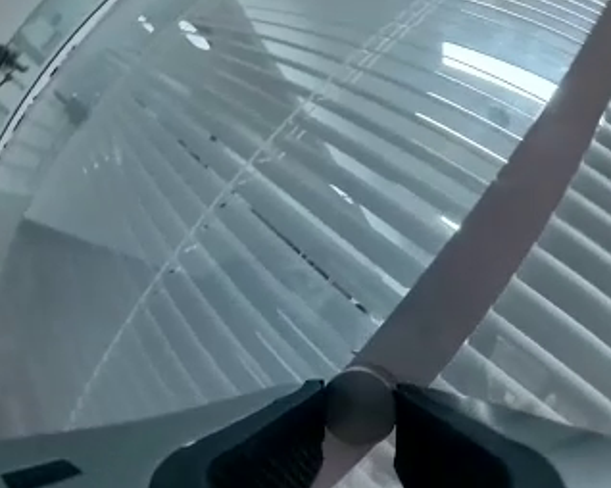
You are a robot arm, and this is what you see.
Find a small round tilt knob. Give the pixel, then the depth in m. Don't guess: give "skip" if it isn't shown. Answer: (356, 408), 0.106m
